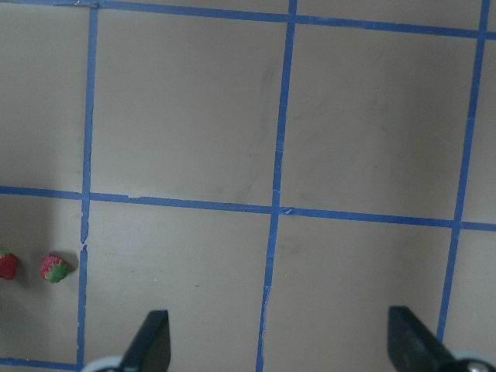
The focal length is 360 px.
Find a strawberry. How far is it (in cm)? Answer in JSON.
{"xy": [56, 267], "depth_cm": 44.8}
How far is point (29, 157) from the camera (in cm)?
45.5
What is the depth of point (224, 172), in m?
0.46
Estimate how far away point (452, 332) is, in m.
0.48
